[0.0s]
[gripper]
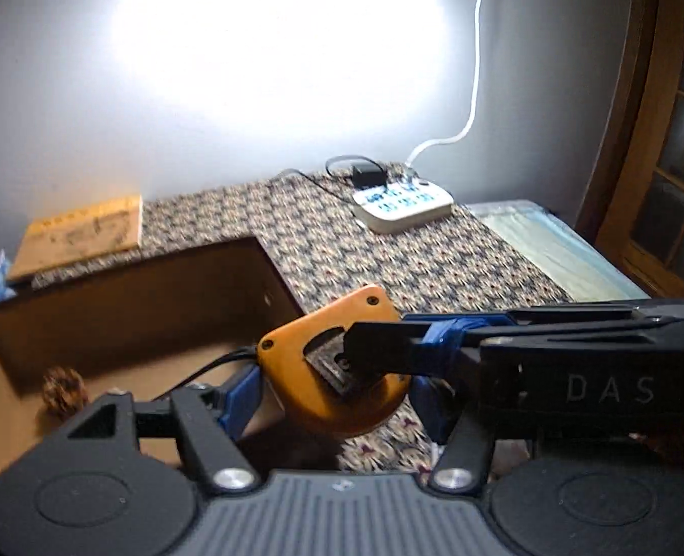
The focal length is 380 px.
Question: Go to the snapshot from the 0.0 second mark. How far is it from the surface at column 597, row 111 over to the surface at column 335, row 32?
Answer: approximately 40.9in

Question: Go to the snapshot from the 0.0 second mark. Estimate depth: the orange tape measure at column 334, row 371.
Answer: approximately 5.3in

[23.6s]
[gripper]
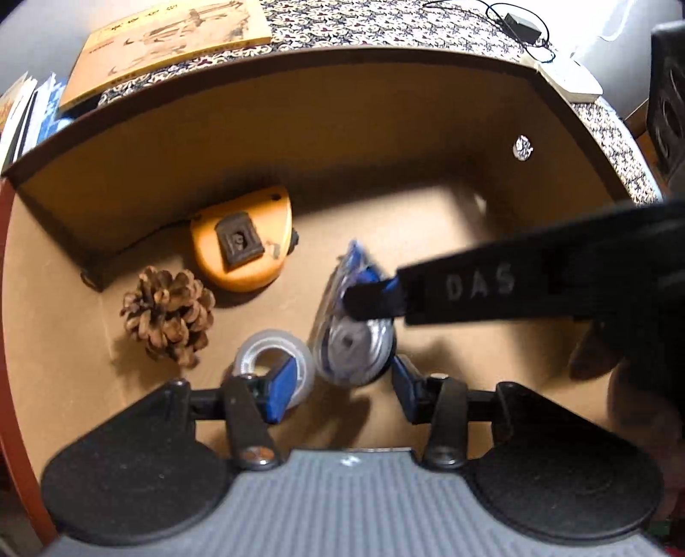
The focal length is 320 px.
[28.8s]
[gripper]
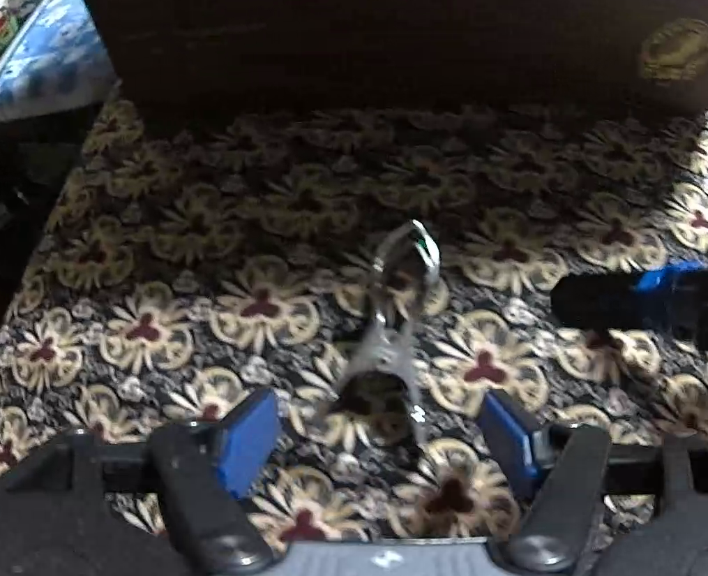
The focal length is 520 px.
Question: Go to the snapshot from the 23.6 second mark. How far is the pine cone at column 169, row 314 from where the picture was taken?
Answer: approximately 5.4in

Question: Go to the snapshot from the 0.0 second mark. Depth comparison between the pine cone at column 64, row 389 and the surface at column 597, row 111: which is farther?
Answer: the surface at column 597, row 111

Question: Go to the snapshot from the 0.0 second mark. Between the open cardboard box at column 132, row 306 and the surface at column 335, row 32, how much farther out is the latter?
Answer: approximately 10.0in

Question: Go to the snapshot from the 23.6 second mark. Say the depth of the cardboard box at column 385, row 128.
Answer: approximately 7.0in

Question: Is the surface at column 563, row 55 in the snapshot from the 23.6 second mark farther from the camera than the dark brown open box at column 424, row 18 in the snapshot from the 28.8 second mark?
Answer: yes

